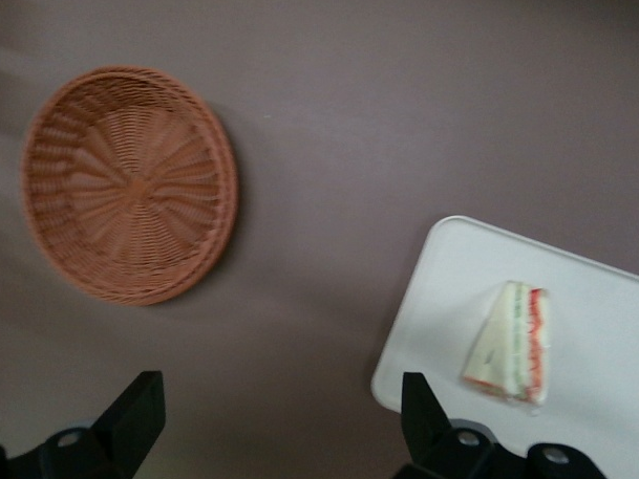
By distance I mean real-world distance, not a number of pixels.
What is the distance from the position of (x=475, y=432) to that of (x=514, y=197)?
0.444 metres

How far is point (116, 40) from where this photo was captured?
537 mm

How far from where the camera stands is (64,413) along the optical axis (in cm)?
60.0

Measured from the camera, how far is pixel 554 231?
19.21 inches

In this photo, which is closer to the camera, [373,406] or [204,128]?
[204,128]

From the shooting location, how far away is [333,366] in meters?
0.539

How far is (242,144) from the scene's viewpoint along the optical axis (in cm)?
52.7

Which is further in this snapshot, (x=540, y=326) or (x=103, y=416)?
(x=540, y=326)

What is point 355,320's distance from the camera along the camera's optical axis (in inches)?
20.85

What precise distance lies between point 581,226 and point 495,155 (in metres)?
0.132

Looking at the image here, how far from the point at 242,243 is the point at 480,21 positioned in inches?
15.51

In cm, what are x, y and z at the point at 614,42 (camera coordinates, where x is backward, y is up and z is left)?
(-46.3, 22.2, -33.1)

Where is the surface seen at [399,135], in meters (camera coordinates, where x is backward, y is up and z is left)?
(-0.502, 0.127, -0.098)

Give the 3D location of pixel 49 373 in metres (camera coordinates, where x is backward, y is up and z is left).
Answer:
(-0.598, -0.201, 0.403)

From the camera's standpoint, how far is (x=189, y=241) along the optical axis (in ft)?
1.751

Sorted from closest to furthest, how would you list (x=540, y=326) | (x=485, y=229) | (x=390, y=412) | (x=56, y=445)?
(x=56, y=445)
(x=540, y=326)
(x=485, y=229)
(x=390, y=412)

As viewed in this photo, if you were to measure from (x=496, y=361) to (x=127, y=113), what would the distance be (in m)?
0.546

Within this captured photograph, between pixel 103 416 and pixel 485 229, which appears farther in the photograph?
pixel 485 229

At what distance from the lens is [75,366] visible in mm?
591

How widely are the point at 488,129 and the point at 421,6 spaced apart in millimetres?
166

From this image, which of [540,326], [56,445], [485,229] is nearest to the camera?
[56,445]

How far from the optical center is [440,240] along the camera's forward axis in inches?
19.88

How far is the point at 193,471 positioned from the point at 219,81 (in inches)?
21.51
